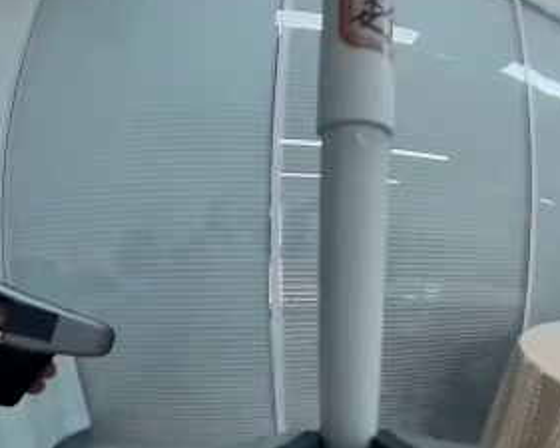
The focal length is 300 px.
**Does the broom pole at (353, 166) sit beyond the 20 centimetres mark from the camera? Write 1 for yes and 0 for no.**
0

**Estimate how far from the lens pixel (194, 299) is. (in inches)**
Approx. 40.5 inches

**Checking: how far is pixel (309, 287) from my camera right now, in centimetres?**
Approx. 102.7 centimetres

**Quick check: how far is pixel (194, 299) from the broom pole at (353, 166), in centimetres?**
Approx. 103.5 centimetres

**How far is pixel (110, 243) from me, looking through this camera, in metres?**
Approx. 1.043 metres

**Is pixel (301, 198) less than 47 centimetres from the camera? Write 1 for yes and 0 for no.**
0

